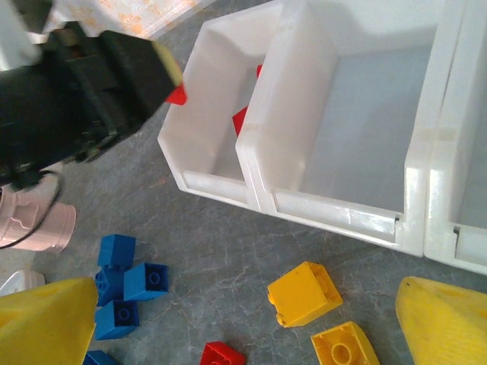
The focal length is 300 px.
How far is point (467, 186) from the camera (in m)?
0.196
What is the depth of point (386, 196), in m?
0.225
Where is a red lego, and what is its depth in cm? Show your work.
Pixel: (217, 353)
Edges: (203, 353), (239, 353)
Apparent size = 239 − 203 = 36 px
Actual size ≈ 3.1 cm
Depth = focal length × actual size ÷ apparent size = 300 × 3.1 ÷ 36 = 25.8 cm
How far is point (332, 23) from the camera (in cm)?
24.8
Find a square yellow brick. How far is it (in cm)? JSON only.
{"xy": [305, 294], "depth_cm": 20.9}
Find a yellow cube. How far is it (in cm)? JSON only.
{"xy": [344, 345], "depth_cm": 19.3}
